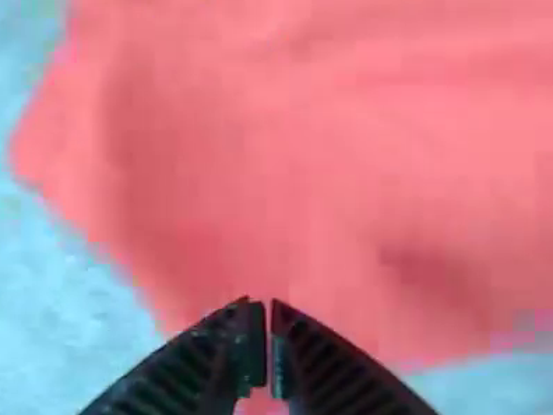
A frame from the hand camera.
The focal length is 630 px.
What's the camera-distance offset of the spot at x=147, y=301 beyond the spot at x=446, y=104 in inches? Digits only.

1.5

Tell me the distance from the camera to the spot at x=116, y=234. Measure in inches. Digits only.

6.9

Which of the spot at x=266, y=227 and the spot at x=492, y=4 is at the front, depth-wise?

spot at x=492, y=4

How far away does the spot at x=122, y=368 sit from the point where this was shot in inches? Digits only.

7.8

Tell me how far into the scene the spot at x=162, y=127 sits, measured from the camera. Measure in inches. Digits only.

6.2

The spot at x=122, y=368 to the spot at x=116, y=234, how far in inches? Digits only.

2.0

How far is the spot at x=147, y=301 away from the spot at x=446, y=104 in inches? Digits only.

3.9

